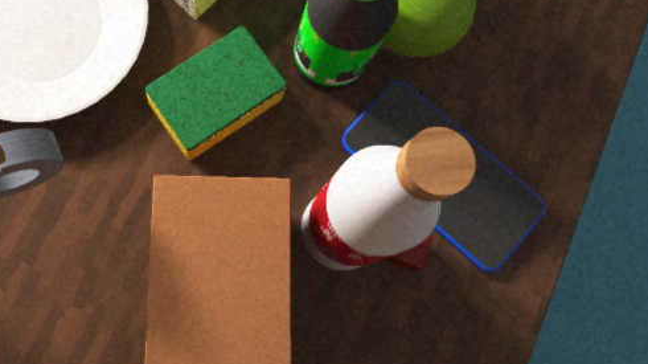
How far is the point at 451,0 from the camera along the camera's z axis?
0.509 meters

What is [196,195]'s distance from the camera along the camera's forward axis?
42.9 cm

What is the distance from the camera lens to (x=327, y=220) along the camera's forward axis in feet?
1.394

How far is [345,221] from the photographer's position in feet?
1.285

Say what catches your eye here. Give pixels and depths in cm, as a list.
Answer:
- bottle [386, 199]: 35.2 cm

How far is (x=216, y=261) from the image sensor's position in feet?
1.389
